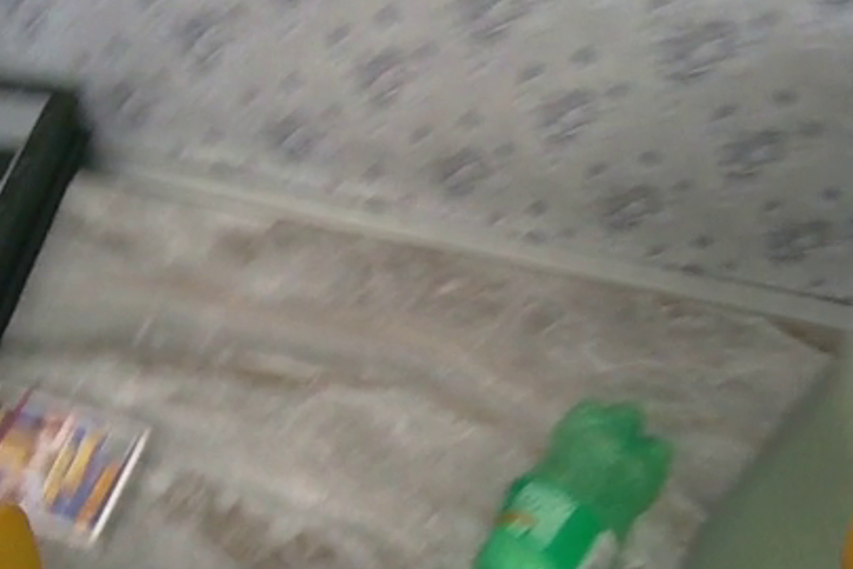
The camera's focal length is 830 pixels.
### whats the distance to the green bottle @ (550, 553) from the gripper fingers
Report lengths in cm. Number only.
30.5

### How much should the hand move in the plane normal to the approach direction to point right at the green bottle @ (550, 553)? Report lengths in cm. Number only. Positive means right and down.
5.2, 22.0

